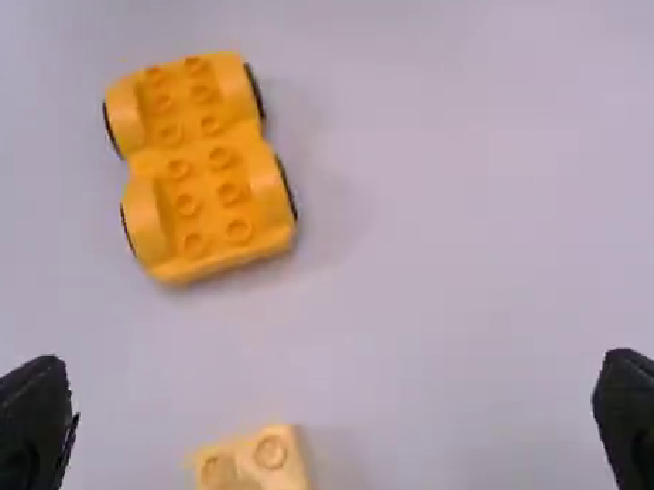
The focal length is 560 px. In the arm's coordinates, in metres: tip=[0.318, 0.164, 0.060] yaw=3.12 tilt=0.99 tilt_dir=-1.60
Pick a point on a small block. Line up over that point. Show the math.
Small block: pixel (254, 470)
Going straight down, the gripper lands at: (335, 445)
Error right in the image ~ -0.024 m
Error up in the image ~ -0.009 m
Image right, in the arm's axes = (cos(yaw), sin(yaw)) = (cos(3.12), sin(3.12)) = (-1.000, 0.022)
Image up, in the arm's axes = (-sin(yaw), cos(yaw)) = (-0.022, -1.000)
Move = error right * image right + error up * image up = -0.024 * (-1.000, 0.022) + (-0.009) * (-0.022, -1.000) = (0.024, 0.008) m
New position = tip + move = (0.318, 0.164) + (0.024, 0.008) = (0.342, 0.172) m
Length of the move = sqrt(0.024**2 + 0.008**2) = 0.025 m
Lined up before moving (within 0.02 m)? 0.025 >= 0.02, so no
